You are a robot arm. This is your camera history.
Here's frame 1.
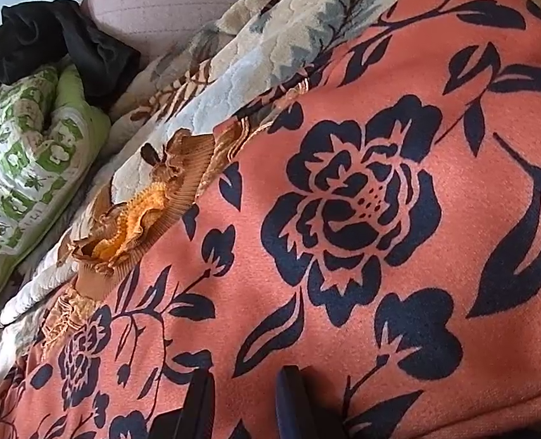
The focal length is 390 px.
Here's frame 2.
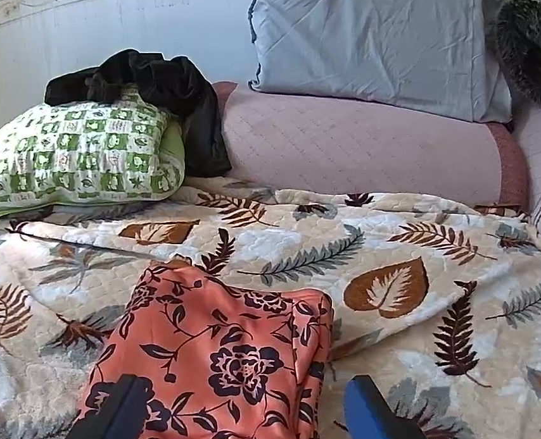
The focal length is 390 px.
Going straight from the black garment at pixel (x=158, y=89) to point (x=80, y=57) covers 44.0 cm.
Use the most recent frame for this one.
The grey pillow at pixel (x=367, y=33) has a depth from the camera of 80.5 cm.
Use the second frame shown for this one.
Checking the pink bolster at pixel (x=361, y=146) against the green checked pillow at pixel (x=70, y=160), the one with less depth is the green checked pillow.
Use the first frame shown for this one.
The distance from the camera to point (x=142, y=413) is 14.8 cm.
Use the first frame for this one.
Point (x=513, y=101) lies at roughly 8.2 cm from the camera.
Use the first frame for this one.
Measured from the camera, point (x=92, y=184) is 45.3 cm away.
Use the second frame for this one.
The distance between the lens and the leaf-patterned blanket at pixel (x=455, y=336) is 46.9 cm.
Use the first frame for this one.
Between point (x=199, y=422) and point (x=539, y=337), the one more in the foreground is point (x=539, y=337).
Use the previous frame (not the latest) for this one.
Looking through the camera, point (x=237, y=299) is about 14.0 cm away.
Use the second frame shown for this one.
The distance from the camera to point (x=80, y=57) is 99.3 cm.
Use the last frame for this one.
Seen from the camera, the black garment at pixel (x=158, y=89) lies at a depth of 78.2 cm.
